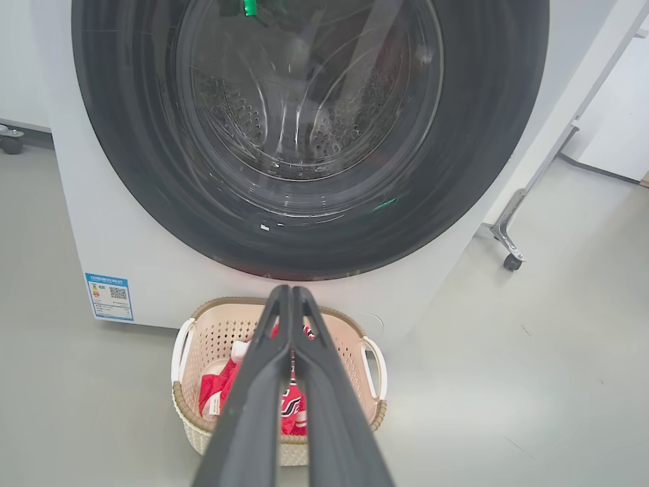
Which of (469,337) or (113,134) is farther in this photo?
(469,337)

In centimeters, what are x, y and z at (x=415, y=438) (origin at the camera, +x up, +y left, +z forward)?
(-34.9, -16.3, 58.7)

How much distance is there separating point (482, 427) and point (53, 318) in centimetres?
81.5

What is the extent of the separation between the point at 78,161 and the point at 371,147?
35.7 cm

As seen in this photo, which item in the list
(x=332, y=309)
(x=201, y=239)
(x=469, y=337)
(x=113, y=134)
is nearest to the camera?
(x=113, y=134)

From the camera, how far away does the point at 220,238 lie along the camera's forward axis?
1.430ft

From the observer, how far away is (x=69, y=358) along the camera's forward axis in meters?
0.445

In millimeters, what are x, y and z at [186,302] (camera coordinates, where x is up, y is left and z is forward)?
(-97, 224, 514)

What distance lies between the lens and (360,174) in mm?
458

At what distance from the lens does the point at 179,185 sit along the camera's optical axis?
39.6cm

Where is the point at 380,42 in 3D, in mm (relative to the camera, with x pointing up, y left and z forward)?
(221, -61, 378)

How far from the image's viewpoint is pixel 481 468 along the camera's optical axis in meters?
0.594

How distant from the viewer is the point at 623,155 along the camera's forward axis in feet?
8.938

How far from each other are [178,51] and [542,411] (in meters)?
0.982

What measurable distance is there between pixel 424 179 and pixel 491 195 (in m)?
0.099

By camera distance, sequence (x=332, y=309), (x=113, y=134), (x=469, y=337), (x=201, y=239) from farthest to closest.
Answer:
(x=469, y=337) > (x=332, y=309) > (x=201, y=239) > (x=113, y=134)

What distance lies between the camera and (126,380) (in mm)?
457

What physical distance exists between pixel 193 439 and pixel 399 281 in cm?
36.7

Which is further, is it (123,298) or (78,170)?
(123,298)

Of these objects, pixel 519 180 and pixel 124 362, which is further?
pixel 519 180

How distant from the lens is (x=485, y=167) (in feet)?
1.330

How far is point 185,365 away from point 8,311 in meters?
0.336

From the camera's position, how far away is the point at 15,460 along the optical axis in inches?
12.95
